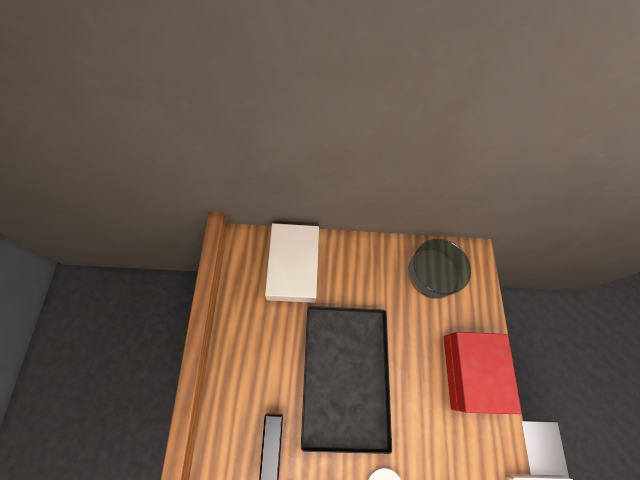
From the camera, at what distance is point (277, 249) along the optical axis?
1.531 meters

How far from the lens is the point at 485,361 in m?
1.369

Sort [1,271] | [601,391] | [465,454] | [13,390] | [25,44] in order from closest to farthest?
[25,44], [465,454], [1,271], [13,390], [601,391]

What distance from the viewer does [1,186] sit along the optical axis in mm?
1410

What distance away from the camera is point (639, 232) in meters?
1.611

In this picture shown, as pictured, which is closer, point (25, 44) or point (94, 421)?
point (25, 44)

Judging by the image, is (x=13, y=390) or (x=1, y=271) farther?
(x=13, y=390)

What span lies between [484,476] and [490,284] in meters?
0.795

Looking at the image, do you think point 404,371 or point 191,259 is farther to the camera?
point 191,259

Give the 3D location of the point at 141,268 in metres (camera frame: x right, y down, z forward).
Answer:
(-1.266, 0.202, 2.423)

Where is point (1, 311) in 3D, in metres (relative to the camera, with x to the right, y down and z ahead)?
(-1.836, 0.412, 1.970)

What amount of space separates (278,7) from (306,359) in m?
1.237

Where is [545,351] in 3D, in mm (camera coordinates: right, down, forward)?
(1584, 783, 2400)

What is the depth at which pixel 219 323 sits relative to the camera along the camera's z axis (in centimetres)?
148.8

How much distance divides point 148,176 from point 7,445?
1.958m

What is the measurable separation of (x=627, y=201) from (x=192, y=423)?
74.19 inches

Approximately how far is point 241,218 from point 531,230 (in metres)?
1.381

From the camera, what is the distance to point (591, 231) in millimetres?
1618

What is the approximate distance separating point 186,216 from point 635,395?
3.101m

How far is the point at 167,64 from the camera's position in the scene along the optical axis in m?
0.832

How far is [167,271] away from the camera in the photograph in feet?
7.971

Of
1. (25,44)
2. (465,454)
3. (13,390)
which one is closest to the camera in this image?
(25,44)

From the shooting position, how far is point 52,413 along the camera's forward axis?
205.2 cm
